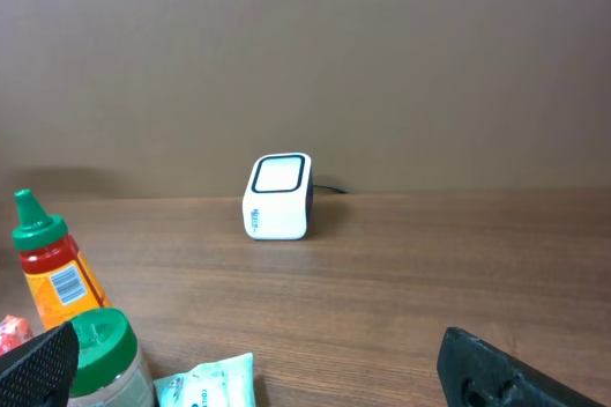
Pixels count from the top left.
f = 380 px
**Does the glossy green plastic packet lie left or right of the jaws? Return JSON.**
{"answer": "left"}

